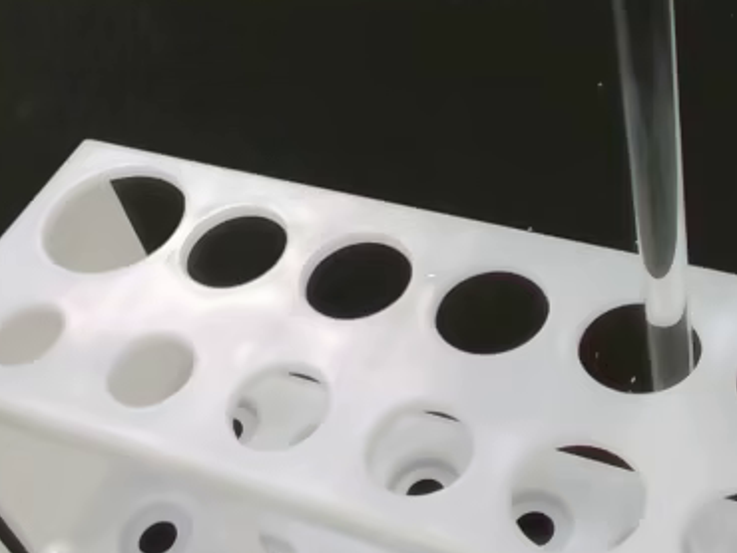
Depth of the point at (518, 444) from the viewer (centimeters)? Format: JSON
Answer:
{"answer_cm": 20.7}
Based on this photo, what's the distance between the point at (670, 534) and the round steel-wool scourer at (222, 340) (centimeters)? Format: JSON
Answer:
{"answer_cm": null}
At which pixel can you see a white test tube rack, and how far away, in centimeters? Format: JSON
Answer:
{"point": [437, 412], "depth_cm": 21.7}
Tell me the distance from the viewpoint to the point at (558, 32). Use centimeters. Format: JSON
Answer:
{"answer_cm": 41.8}
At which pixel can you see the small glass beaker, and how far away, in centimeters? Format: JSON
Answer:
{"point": null, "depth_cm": null}
